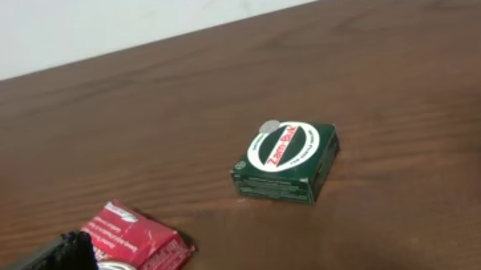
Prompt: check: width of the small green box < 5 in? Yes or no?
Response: Yes.

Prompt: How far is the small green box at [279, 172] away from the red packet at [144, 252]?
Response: In the real scene, the small green box at [279, 172] and the red packet at [144, 252] are separated by 4.0 in, point to point.

